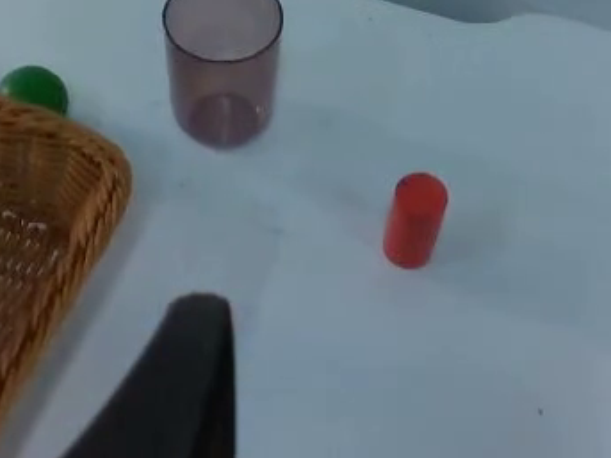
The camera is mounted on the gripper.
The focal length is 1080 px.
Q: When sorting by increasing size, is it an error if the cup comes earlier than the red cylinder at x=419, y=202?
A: yes
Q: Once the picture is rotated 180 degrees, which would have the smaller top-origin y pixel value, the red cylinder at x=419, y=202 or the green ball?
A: the red cylinder
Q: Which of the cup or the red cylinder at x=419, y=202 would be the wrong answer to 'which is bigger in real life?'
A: the red cylinder
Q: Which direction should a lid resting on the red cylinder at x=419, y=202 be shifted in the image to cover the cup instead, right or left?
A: left
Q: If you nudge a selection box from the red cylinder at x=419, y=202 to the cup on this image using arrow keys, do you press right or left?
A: left
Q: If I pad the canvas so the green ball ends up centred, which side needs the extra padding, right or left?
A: left
